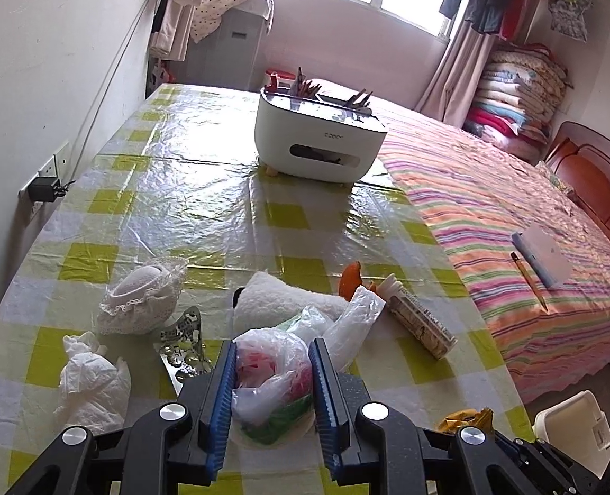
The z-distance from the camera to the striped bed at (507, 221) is 68.7 cm.
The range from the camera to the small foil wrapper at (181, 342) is 23.5 cm.
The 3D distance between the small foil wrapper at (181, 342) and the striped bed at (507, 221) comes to 75.9 cm.
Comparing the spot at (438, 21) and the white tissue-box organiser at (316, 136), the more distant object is the spot at (438, 21).
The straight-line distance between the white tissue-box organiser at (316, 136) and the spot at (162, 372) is 37.4 cm.
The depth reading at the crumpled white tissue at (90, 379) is 16.2 cm.
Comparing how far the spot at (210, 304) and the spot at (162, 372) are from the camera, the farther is the spot at (210, 304).
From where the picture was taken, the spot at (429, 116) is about 268.9 cm away.
